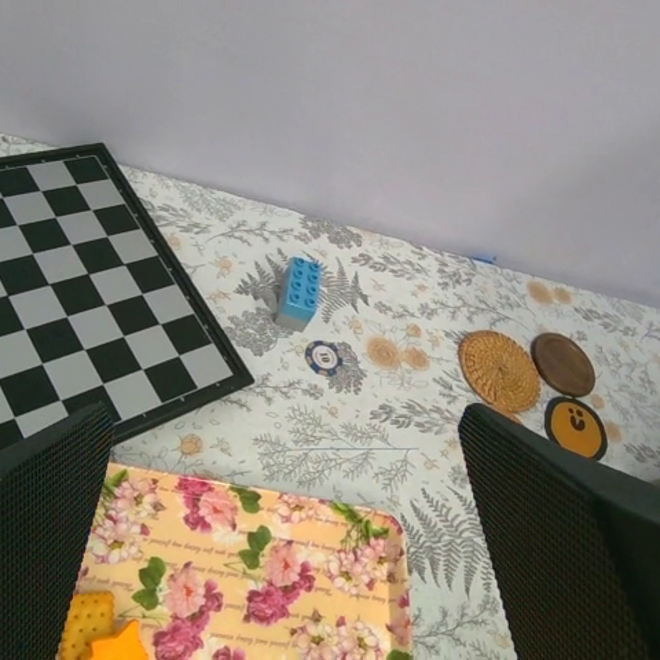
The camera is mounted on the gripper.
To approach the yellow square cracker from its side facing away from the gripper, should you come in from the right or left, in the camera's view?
left

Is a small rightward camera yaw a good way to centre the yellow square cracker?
no

